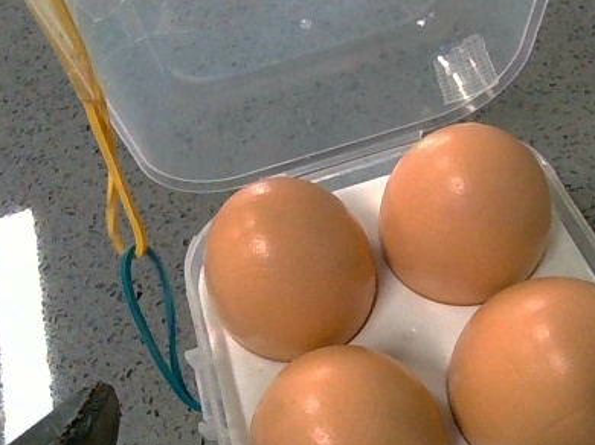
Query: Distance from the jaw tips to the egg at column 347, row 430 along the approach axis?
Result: 6 mm.
